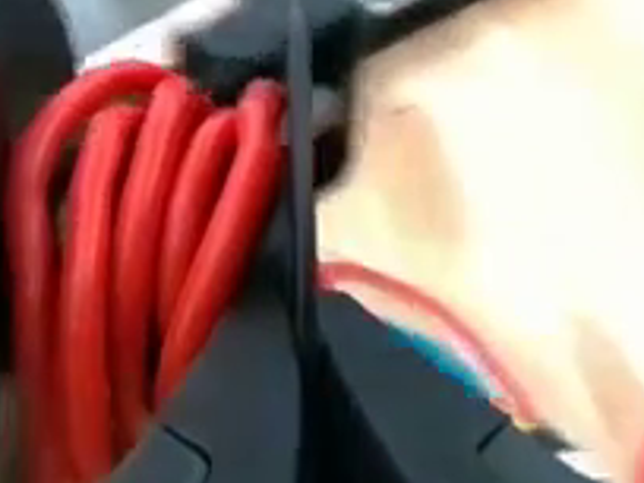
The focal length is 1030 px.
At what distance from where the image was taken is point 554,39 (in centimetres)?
48.9

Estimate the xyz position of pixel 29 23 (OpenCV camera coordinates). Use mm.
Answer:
(-35, -26, 117)

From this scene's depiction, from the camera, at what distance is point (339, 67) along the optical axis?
205 millimetres

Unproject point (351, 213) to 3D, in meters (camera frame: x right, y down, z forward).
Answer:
(0.012, -0.014, 0.465)

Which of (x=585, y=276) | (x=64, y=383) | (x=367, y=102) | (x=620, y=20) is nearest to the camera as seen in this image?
(x=64, y=383)

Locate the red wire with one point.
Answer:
[146, 235]

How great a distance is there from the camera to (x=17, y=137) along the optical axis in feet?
0.362

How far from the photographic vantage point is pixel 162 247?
0.335 ft

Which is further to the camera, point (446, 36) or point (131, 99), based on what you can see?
point (446, 36)

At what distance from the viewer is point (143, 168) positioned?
4.04 inches

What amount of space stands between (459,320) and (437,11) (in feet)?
0.708

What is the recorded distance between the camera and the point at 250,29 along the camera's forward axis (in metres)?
0.181

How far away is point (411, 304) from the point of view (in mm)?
406

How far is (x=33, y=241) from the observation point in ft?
0.342

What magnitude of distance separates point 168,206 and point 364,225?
1.167ft

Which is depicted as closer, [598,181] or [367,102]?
[598,181]

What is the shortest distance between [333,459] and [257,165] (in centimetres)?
3.1
